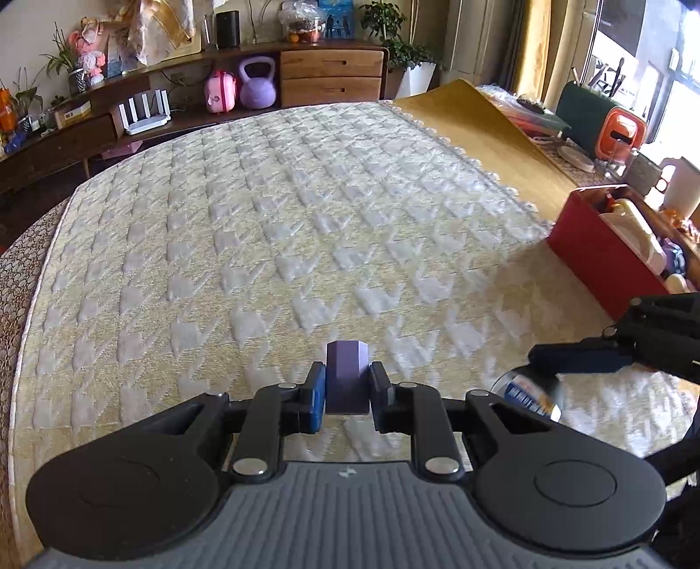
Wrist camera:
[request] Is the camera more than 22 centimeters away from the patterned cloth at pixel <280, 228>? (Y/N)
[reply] Y
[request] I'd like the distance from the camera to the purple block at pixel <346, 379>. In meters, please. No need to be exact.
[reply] The camera is 0.14 meters from the purple block at pixel <346, 379>.
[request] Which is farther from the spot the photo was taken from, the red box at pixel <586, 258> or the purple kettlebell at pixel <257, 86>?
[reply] The purple kettlebell.
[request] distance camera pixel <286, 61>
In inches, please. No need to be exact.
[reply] Depth: 47 inches.
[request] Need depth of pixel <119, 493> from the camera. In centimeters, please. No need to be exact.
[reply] It's roughly 4 centimeters from the lens.
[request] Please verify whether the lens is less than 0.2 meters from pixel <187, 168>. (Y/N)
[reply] N
